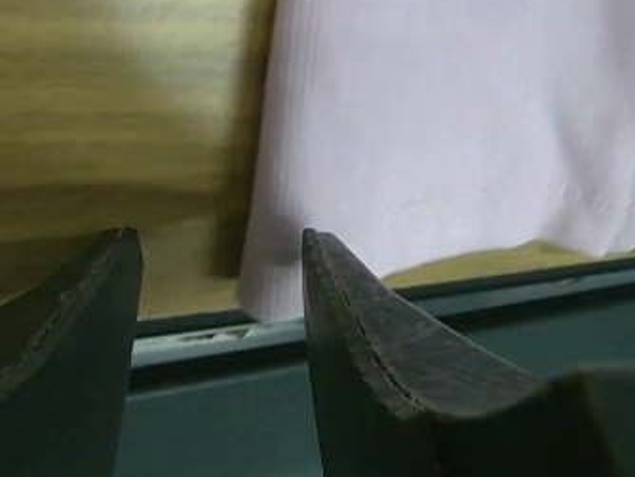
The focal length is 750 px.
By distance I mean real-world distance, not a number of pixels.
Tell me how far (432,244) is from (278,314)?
4.4 centimetres

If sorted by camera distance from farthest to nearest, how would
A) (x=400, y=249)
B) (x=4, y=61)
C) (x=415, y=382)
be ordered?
(x=400, y=249)
(x=4, y=61)
(x=415, y=382)

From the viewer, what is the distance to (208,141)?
148mm

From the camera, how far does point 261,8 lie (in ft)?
0.452

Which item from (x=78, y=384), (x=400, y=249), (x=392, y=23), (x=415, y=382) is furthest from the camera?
(x=400, y=249)

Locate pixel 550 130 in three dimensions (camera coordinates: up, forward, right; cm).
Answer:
(2.8, 19.2, 5.9)

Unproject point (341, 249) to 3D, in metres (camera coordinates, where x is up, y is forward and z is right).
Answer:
(-0.002, 0.129, 0.004)

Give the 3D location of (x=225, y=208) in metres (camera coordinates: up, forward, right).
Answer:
(0.007, 0.161, -0.020)

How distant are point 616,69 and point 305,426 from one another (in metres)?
0.128

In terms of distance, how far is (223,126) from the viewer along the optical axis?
0.487 feet

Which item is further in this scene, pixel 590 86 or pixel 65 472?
pixel 590 86

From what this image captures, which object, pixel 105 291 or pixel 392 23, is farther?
pixel 392 23

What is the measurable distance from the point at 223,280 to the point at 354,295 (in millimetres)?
72

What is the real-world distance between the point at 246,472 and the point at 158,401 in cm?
4.6

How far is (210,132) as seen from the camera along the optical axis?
0.147 metres

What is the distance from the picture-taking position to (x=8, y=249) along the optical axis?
0.138 m

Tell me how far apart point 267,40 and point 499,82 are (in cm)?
6.3

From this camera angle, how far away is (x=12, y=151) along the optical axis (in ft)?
0.417

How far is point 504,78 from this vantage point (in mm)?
177

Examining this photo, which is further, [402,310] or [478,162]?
[478,162]

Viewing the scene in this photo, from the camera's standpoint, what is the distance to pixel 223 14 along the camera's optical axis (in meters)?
0.134

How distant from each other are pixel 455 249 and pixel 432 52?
55mm

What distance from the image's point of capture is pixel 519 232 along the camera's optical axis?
0.203 meters
